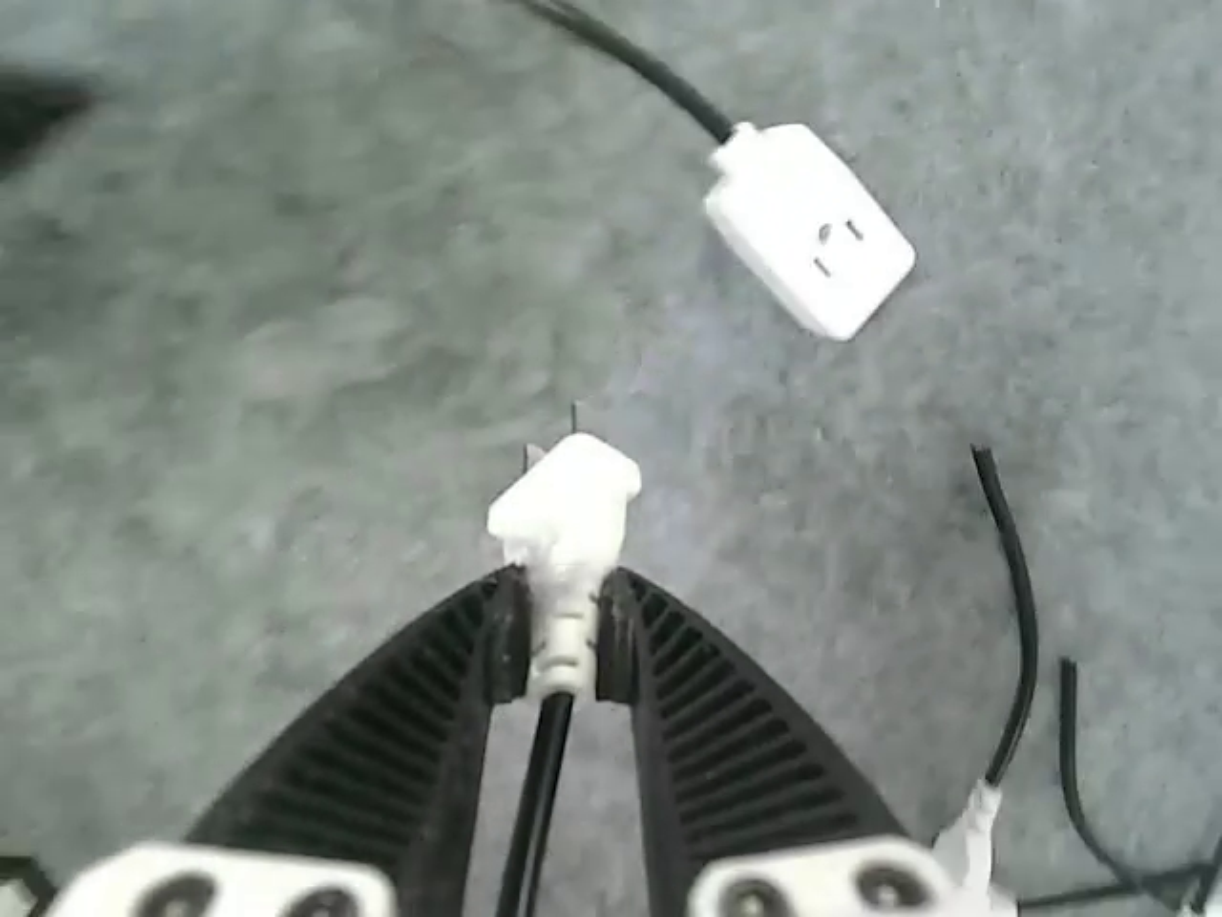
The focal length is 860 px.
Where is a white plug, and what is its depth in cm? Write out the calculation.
Position in the image: (791, 209)
Edges: (728, 140), (879, 305)
Apparent size = sqrt((879 - 728)^2 + (305 - 140)^2) = 224 px
Physical size ≈ 5.8 cm
Distance from the camera = focal length * physical size / apparent size = 860 * 5.8 / 224 = 22.3 cm
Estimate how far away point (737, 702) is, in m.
0.10
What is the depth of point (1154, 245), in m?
0.25
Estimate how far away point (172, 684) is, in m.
0.24
